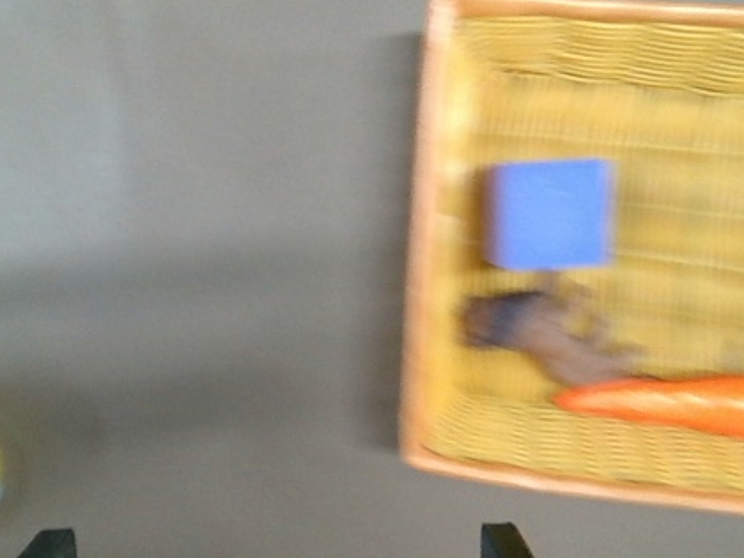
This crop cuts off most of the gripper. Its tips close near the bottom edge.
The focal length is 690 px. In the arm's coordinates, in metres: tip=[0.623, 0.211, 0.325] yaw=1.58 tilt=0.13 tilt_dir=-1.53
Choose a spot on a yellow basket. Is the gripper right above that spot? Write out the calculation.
Yellow basket: at (736, 116)
Where the gripper would land: (368, 317)
Offset right in the image ~ 0.235 m
Offset up in the image ~ 0.130 m
Image right, in the arm's axes = (cos(yaw), sin(yaw)) = (cos(1.58), sin(1.58)) = (-0.009, 1.000)
Image up, in the arm's axes = (-sin(yaw), cos(yaw)) = (-1.000, -0.009)
Move = offset right * image right + offset up * image up = 0.235 * (-0.009, 1.000) + 0.130 * (-1.000, -0.009) = (-0.132, 0.234) m
Goal = tip + move = (0.623, 0.211) + (-0.132, 0.234) = (0.491, 0.445) m
Distance to move = sqrt((-0.132)**2 + 0.234**2) = 0.269 m
Lined up (within 0.02 m)? 0.269 >= 0.02, so no
